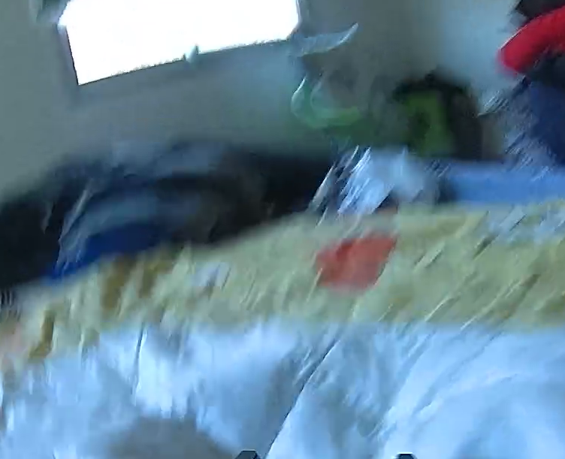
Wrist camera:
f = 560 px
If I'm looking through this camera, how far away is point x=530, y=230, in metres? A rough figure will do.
~0.53 metres
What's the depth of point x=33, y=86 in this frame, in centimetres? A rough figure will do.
~193 centimetres
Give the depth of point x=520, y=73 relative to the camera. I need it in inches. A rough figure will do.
~63 inches
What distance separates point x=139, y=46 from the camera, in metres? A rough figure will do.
~2.15 metres
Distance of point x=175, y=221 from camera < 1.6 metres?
Yes
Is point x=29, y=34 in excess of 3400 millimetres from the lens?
No
